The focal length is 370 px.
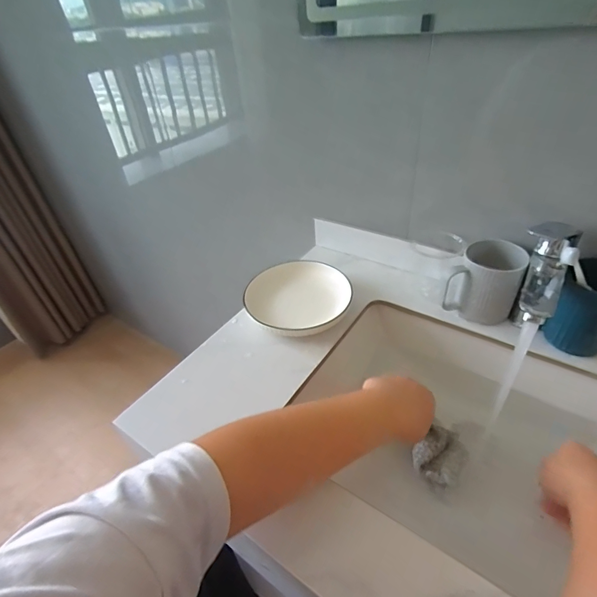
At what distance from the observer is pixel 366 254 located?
72.5cm

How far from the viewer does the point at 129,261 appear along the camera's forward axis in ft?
6.13

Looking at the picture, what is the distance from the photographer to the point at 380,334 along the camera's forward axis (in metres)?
0.63

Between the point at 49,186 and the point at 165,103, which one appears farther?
the point at 165,103

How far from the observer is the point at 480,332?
57.8 cm

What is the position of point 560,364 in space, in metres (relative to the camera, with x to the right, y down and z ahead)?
(0.360, 0.091, 0.509)

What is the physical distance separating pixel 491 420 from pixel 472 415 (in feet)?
0.34

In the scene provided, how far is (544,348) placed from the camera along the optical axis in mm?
517

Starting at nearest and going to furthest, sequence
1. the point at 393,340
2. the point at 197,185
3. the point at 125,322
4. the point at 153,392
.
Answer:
1. the point at 153,392
2. the point at 393,340
3. the point at 125,322
4. the point at 197,185

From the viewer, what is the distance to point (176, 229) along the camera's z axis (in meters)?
2.04

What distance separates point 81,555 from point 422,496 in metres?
0.40

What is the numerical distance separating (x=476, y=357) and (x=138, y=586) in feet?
1.76

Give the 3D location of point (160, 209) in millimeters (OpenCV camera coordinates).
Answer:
(-719, -464, 1929)

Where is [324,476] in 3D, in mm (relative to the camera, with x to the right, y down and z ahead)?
(25, 172, 358)

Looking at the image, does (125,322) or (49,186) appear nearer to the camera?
(49,186)

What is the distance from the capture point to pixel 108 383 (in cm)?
184.0

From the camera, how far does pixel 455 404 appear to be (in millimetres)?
601

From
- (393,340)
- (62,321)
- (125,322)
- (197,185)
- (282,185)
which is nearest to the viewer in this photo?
(393,340)

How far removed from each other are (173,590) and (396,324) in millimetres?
478

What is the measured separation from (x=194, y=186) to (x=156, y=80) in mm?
587

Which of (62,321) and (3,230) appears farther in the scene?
(62,321)

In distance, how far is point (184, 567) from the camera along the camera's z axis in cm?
26.5

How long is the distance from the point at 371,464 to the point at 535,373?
280 millimetres
